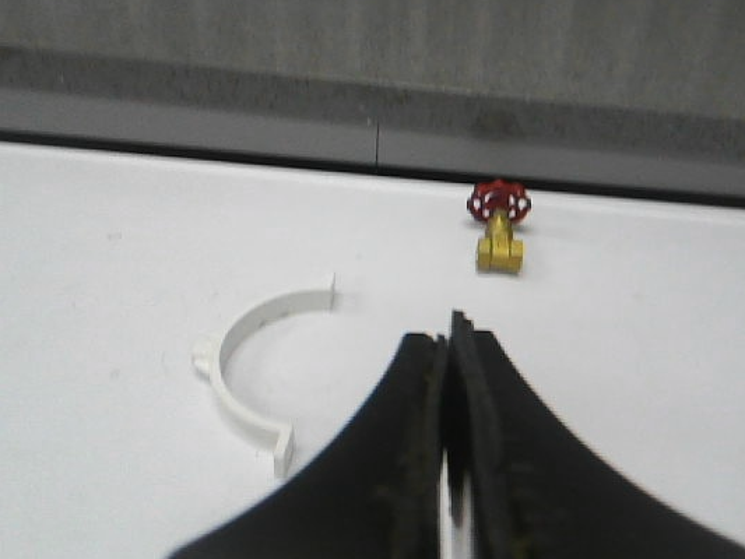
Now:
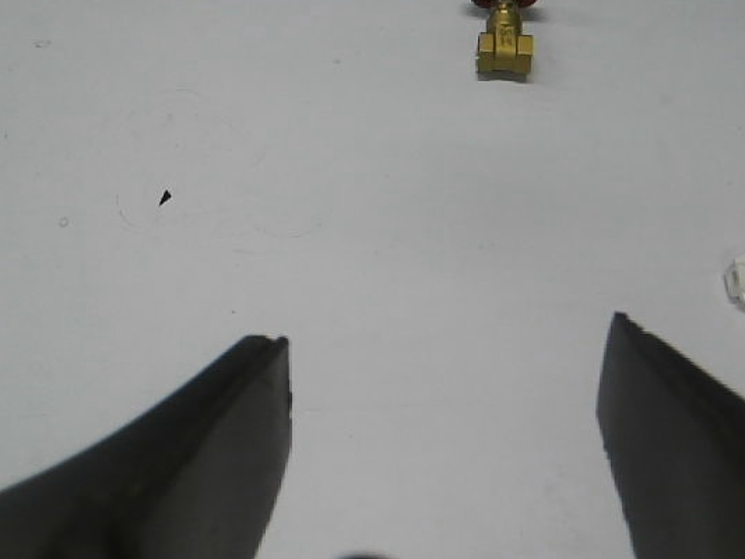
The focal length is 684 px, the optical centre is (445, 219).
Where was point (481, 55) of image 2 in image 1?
[480, 255]
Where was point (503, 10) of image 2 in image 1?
[498, 222]
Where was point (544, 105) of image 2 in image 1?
[533, 297]
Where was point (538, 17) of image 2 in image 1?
[527, 230]
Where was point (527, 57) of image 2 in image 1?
[518, 259]
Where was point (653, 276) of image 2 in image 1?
[634, 440]
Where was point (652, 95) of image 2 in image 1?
[625, 293]
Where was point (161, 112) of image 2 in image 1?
[208, 292]
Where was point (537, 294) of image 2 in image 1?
hidden
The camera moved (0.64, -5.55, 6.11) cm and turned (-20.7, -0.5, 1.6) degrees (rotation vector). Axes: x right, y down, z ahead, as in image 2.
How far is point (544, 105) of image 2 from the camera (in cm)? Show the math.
Same point in image 1: (533, 297)
Lens distortion: small
Without the rotation = (533, 297) rotated by (20.7, 0.5, -1.6) degrees = (540, 43)
Parallax in y = 43 − 105 = -62 px
Pixels from centre = 43 − 219 = -176 px
Depth = (focal length × move down − pixels from centre × move ahead) ÷ parallax = (684 × (-5.55) − (-176) × 6.11) ÷ (-62) = (-3796.2 − (-1075.36)) ÷ (-62) = -2720.84 ÷ (-62) = 43.9 cm
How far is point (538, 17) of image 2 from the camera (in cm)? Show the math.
Same point in image 1: (527, 230)
Lens distortion: small
Without the rotation = (527, 230) rotated by (20.7, 0.5, -1.6) degrees = (535, -30)
Parallax in y = -30 − 17 = -47 px
Pixels from centre = -30 − 219 = -249 px
Depth = (focal length × move down − pixels from centre × move ahead) ÷ parallax = (684 × (-5.55) − (-249) × 6.11) ÷ (-47) = (-3796.2 − (-1521.39)) ÷ (-47) = -2274.81 ÷ (-47) = 48.4 cm
